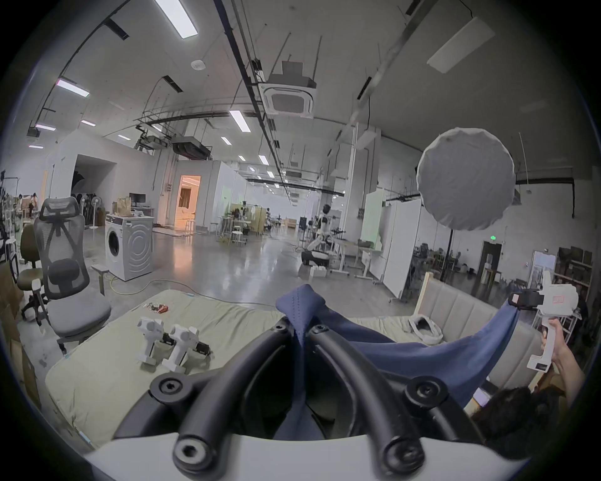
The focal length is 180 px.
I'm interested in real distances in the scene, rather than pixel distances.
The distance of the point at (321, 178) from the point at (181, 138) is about 6.02m.
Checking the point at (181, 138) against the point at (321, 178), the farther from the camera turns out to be the point at (321, 178).
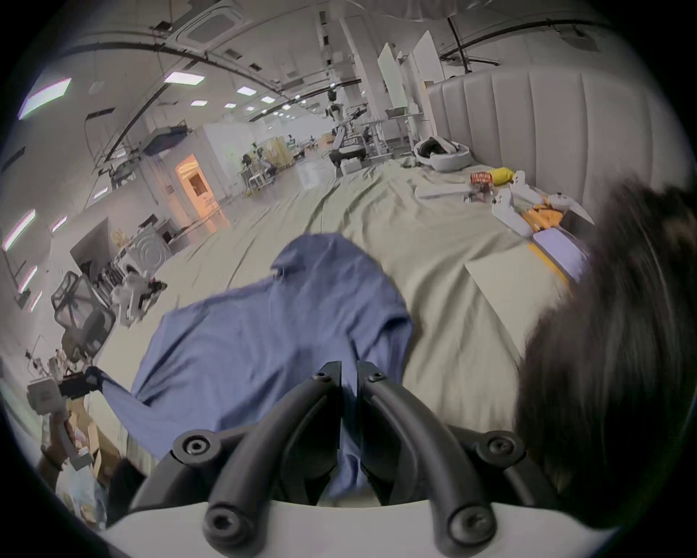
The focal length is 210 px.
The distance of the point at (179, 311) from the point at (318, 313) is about 0.47m.
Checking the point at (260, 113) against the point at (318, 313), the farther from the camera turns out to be the point at (260, 113).
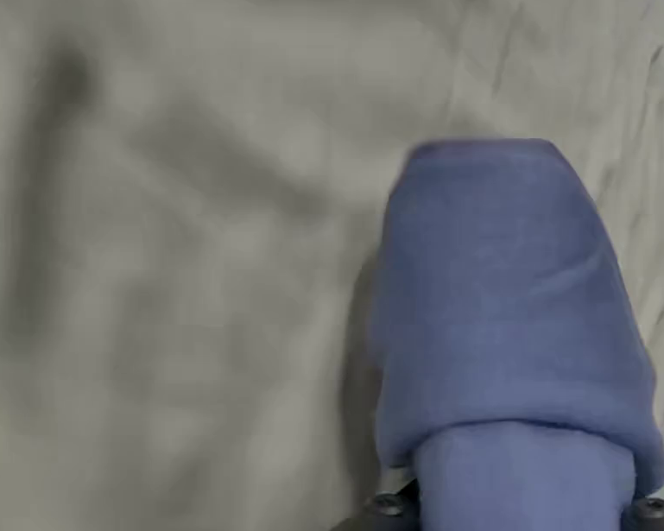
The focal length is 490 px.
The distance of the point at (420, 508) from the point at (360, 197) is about 0.09m.
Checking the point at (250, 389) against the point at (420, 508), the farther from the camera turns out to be the point at (250, 389).
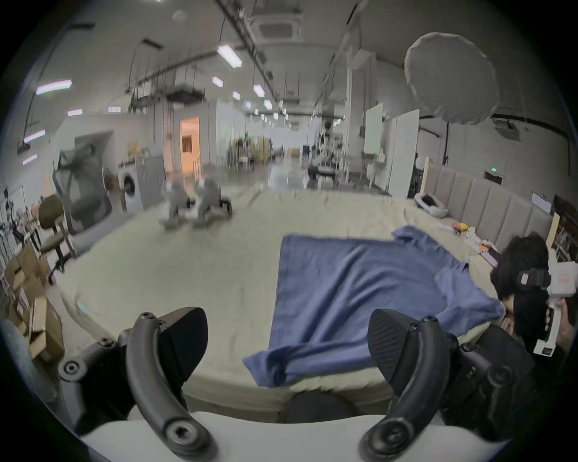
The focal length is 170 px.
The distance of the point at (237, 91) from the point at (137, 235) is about 8.00m.
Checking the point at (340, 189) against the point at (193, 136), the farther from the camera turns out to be the point at (193, 136).
